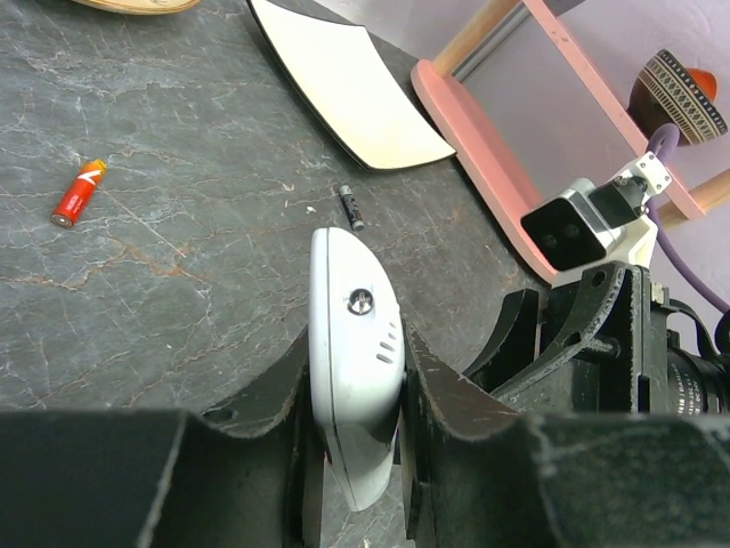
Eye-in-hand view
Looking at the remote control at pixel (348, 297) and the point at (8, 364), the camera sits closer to the remote control at pixel (348, 297).
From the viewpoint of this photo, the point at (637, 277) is 7 inches away.
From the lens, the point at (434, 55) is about 31 inches away.
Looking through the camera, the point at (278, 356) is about 10 inches away.
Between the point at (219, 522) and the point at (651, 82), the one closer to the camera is the point at (219, 522).
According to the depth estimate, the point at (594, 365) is 7 inches from the camera.
